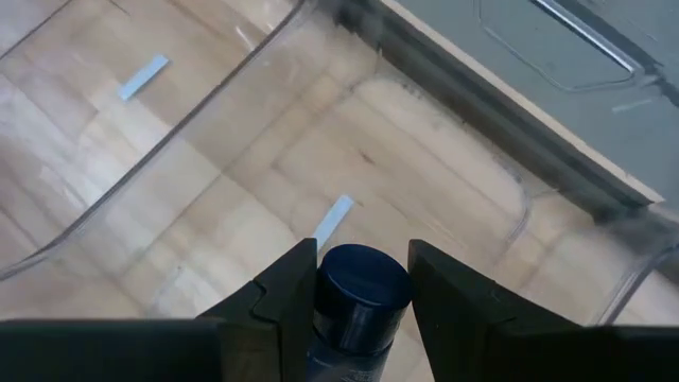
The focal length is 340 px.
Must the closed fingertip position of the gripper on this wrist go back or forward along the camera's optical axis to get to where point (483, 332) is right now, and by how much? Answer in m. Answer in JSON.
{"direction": "back", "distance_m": 0.047}

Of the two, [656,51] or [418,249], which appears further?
[656,51]

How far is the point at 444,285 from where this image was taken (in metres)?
0.078

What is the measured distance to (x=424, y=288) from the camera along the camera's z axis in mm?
90

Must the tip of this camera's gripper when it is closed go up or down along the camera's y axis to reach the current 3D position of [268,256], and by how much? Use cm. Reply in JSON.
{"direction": "down", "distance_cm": 2.0}

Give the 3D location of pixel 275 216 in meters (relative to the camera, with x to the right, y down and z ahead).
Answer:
(-0.039, 0.015, 0.216)

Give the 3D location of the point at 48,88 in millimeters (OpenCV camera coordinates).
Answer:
(-195, -70, 229)

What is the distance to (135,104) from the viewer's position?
22.8 cm

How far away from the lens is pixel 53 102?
228 mm

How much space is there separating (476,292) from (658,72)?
0.281 m

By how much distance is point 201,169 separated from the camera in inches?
8.69

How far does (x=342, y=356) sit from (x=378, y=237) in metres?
0.122

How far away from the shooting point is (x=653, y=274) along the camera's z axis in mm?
214

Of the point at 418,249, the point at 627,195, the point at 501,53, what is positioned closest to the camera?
the point at 418,249

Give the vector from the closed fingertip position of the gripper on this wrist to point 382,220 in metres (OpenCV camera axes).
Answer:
(0.018, -0.001, 0.108)

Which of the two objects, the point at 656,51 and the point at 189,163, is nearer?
the point at 189,163

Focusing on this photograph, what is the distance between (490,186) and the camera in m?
0.222

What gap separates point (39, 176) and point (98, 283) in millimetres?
81

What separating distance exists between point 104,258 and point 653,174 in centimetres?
34.8

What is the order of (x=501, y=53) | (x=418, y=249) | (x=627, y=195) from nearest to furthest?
1. (x=418, y=249)
2. (x=627, y=195)
3. (x=501, y=53)

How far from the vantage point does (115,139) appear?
22.4 cm

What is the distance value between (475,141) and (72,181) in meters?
0.263

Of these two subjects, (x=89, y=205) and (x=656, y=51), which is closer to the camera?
(x=89, y=205)

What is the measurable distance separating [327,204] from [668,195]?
211mm

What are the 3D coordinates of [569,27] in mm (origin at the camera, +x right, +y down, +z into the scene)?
(167, -119, 244)

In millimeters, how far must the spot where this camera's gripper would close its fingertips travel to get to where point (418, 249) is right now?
18

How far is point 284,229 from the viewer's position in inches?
8.45
